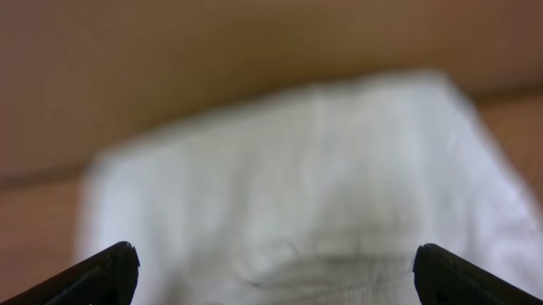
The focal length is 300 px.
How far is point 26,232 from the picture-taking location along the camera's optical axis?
0.26m

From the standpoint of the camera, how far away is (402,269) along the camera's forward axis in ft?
0.62

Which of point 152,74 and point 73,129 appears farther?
point 73,129

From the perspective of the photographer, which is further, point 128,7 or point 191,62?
point 191,62

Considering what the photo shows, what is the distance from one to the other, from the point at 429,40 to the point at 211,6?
0.17m

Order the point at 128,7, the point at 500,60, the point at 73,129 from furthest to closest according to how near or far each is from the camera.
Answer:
1. the point at 500,60
2. the point at 73,129
3. the point at 128,7

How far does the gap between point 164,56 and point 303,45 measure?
0.09 meters

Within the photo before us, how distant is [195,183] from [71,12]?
4.87 inches

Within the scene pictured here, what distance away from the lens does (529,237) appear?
180 mm

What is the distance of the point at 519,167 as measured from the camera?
0.27 meters

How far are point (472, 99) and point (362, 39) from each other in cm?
17.3

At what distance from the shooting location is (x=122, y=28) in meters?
0.16

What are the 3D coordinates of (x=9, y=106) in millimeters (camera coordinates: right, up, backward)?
(-170, 30, -192)

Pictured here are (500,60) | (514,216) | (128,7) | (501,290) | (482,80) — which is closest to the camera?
(501,290)

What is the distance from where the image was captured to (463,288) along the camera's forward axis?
0.232ft

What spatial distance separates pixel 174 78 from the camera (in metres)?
0.20

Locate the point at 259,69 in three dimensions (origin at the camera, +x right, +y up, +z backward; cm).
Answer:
(-0.9, 6.0, -21.5)

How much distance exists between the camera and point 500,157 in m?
0.27

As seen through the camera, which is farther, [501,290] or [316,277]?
[316,277]

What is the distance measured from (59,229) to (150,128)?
0.407 feet

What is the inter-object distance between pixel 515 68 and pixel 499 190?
0.18m

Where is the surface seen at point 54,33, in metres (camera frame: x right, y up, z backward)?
(-0.111, 0.061, -0.150)

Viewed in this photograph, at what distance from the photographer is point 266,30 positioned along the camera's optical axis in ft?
0.60
